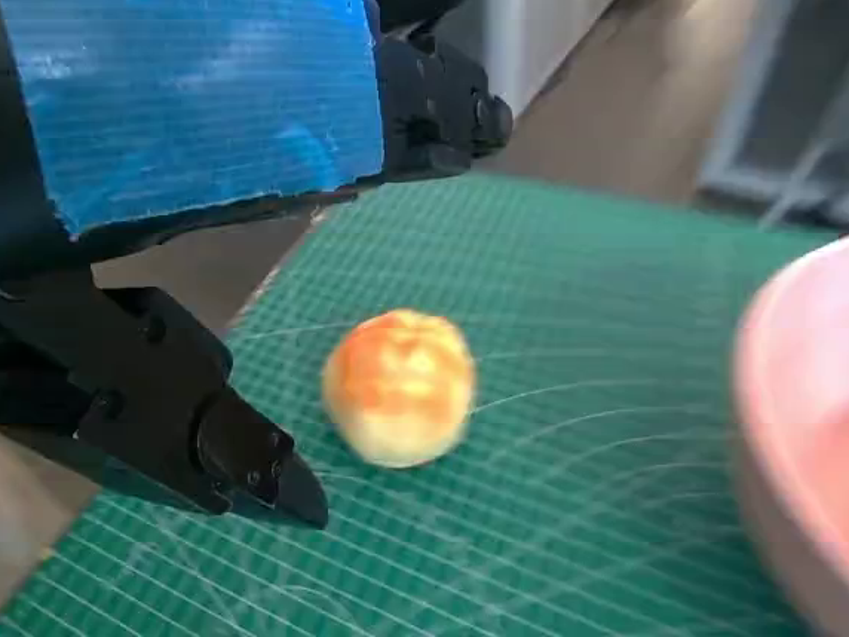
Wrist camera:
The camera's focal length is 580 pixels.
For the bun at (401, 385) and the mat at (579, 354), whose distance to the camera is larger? mat
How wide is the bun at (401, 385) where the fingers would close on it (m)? 0.075
